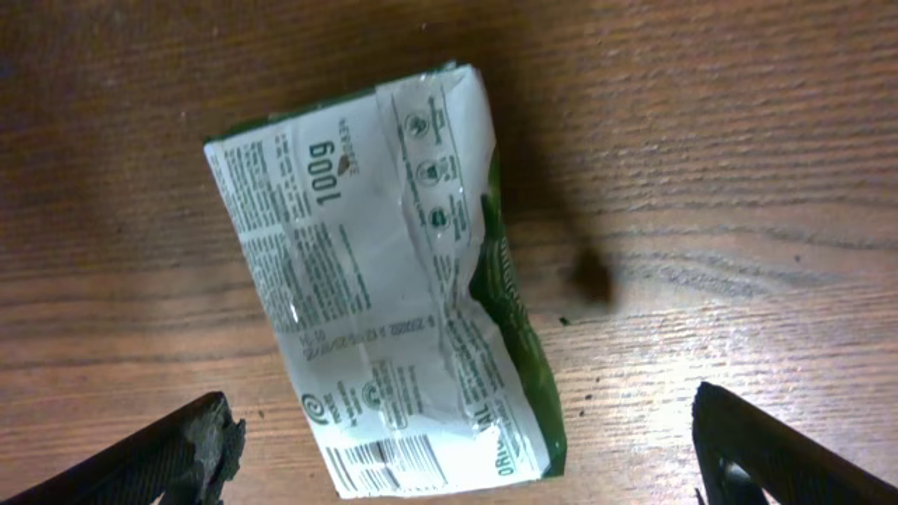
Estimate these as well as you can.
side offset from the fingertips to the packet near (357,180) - left by 1.6 cm
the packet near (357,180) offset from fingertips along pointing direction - 0.8 cm
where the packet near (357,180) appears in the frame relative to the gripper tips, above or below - above
